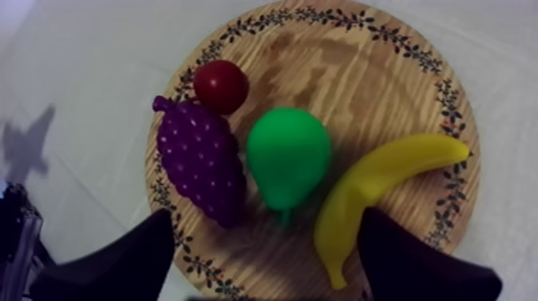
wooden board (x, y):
(376, 79)
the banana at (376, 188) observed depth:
0.233 m.
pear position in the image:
(289, 156)
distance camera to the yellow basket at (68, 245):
Not in frame.
